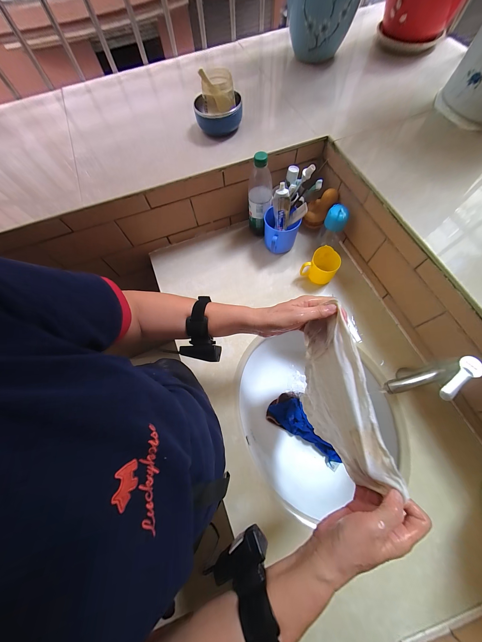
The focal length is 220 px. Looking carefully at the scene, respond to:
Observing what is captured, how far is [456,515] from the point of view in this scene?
16.86 inches

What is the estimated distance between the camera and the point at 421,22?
23.07 inches

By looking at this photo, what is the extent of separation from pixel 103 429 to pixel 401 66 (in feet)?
3.505

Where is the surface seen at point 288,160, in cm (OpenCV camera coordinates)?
(12.3, -41.3, 56.8)

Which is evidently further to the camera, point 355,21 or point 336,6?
point 355,21

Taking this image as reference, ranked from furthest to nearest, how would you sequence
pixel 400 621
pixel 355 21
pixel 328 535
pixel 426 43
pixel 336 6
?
pixel 355 21, pixel 426 43, pixel 336 6, pixel 400 621, pixel 328 535

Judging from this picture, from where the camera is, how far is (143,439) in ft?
0.729

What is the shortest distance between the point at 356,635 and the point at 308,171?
2.971 feet

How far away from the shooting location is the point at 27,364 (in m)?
0.172

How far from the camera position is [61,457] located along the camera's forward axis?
0.582 ft

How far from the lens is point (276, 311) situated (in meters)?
0.344

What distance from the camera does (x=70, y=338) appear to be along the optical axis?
0.220 m

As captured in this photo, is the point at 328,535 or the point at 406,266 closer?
the point at 328,535

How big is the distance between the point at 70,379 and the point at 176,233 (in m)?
0.560

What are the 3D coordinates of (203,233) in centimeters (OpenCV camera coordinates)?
(-11.6, -27.3, 69.1)

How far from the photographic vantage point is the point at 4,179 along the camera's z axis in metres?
0.768

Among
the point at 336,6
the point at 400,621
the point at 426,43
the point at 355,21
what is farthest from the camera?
the point at 355,21

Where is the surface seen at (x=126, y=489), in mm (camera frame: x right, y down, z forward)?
(-106, 156, 204)

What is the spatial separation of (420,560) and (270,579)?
363 mm

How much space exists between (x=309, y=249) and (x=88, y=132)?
0.781 meters

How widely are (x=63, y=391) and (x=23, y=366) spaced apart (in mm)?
35

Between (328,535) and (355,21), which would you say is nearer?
(328,535)

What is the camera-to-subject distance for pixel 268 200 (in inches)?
22.87
